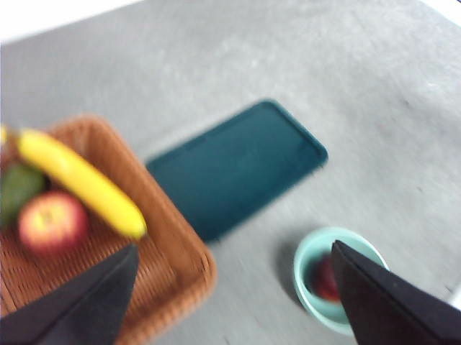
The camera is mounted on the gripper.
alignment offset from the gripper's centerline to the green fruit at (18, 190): left 251 millimeters / down 80 millimeters
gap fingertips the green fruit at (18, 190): 358 millimeters
